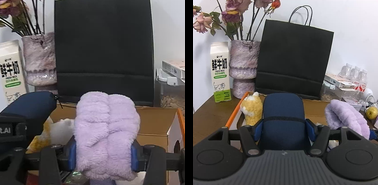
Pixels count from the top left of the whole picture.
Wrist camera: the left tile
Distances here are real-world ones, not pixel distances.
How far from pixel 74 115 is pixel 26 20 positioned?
293 millimetres

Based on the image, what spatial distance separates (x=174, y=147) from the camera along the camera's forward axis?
0.272 m

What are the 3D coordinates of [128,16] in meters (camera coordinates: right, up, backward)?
(0.076, 0.165, -0.351)

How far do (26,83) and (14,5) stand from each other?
237 millimetres

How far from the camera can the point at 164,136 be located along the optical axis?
1.156 ft

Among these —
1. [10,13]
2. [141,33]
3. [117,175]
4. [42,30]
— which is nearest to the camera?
[117,175]

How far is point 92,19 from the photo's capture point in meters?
0.390

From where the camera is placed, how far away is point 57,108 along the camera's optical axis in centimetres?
42.5

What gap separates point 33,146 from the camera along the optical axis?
308mm

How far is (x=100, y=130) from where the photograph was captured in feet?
0.395

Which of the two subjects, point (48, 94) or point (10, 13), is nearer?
point (48, 94)

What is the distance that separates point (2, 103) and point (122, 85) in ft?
2.068

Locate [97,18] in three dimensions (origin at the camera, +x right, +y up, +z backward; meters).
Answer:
(0.010, 0.172, -0.385)

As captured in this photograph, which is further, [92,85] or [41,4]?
[41,4]

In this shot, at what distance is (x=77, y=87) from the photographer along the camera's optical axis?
458 millimetres

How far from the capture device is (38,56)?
45.8 centimetres

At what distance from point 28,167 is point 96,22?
14.43 inches

